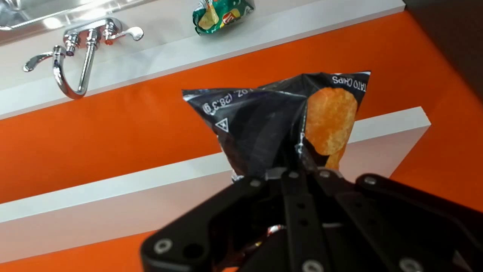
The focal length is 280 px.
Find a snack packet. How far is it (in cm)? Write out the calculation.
Location: (217, 12)
Opposite edges: (193, 17), (242, 17)
Apparent size = 242 - 193 = 49 px
Actual size: about 12.4 cm
Distance = focal length * actual size / apparent size = 280 * 12.4 / 49 = 70.9 cm
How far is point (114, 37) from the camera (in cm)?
67.1
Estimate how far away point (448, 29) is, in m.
0.583
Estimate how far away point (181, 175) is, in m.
0.330
